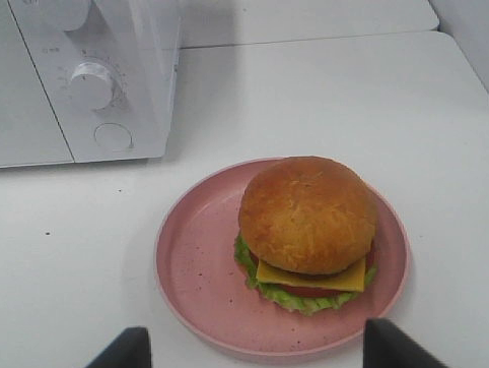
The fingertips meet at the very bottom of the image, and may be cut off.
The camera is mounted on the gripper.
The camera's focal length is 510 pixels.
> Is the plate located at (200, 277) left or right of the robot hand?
Left.
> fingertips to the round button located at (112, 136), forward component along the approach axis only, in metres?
0.389 m.
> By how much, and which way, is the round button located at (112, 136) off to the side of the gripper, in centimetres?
Left 12.6 cm.
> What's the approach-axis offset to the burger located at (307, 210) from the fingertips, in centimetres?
21.7 cm.
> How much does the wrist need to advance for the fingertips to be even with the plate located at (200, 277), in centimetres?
28.2 cm.
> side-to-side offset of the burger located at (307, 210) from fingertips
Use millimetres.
Right 42 mm.
